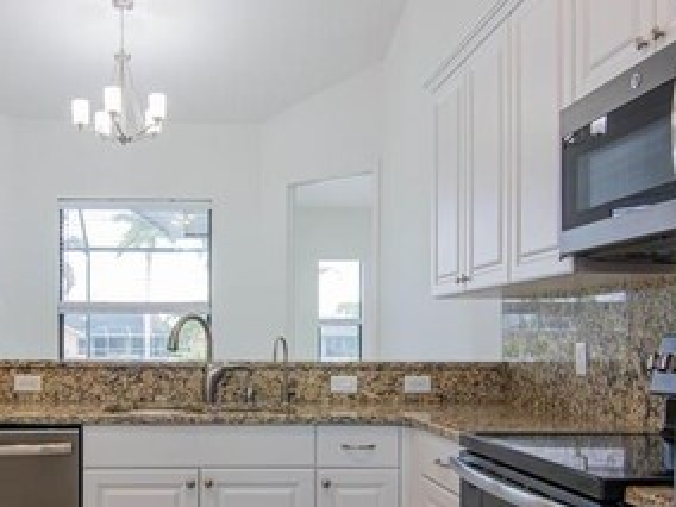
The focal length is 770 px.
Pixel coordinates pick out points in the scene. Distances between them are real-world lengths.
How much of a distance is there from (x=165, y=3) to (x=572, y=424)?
3.83m

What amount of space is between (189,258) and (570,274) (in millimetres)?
5006

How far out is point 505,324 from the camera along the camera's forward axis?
342cm

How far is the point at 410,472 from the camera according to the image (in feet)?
9.06

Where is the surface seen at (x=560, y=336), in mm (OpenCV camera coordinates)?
(788, 311, 2922)

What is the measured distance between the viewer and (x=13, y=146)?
6.47 meters

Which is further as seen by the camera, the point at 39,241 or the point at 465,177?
the point at 39,241

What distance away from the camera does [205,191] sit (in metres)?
6.86

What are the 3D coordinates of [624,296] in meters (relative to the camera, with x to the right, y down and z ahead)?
(0.87, 0.14, 2.54)

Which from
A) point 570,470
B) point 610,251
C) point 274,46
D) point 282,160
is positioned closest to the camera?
point 570,470

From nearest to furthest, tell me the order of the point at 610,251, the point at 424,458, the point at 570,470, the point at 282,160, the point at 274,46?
1. the point at 570,470
2. the point at 610,251
3. the point at 424,458
4. the point at 274,46
5. the point at 282,160

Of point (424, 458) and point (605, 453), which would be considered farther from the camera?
point (424, 458)

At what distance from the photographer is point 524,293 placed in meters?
3.14

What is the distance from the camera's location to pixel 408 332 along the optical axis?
488 cm

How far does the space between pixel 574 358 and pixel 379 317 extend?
2.89 metres

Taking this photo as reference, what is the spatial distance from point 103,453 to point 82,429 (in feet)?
0.37

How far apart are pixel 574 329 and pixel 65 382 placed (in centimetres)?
195

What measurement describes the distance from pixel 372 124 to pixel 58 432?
3793mm

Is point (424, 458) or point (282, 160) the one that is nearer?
point (424, 458)

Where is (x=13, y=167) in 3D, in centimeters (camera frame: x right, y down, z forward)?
(-279, -74, 645)

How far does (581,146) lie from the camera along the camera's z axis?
2.11 m

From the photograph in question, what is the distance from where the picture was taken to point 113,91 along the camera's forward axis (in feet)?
15.5

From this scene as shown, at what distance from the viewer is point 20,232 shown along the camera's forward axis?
252 inches
